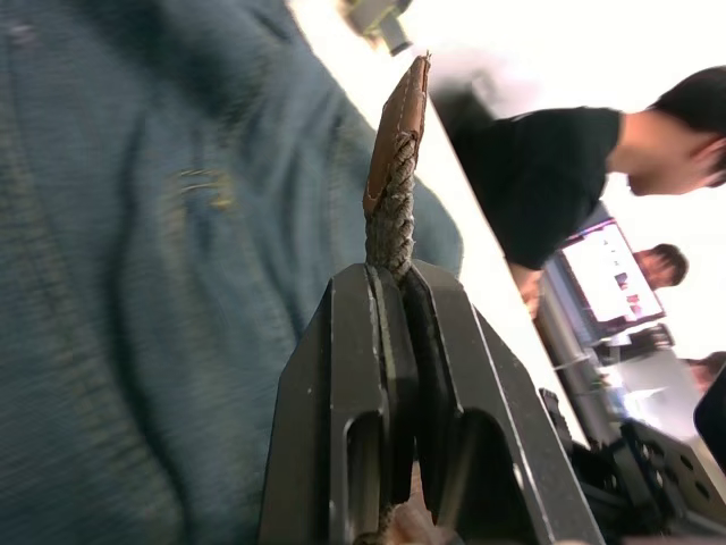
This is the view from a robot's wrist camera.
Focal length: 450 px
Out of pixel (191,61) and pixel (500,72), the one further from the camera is pixel (500,72).
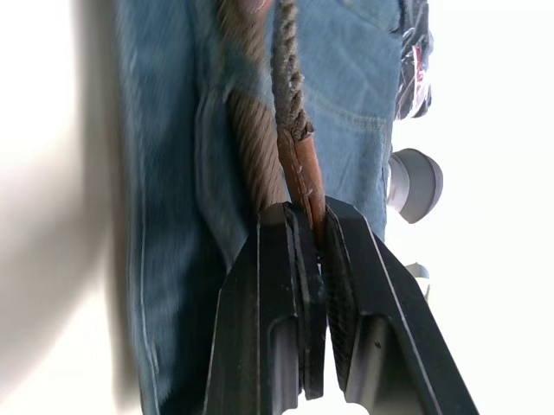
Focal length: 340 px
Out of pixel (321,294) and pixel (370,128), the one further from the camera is pixel (370,128).
